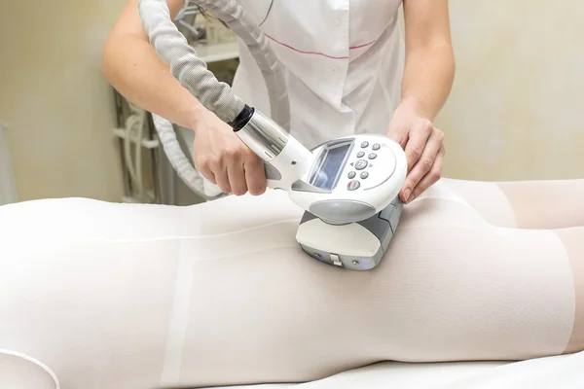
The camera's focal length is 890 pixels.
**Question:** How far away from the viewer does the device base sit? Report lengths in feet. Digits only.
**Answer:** 3.8

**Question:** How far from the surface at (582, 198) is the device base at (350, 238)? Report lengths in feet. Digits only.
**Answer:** 1.6

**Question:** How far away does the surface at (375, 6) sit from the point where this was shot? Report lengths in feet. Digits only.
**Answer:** 5.4

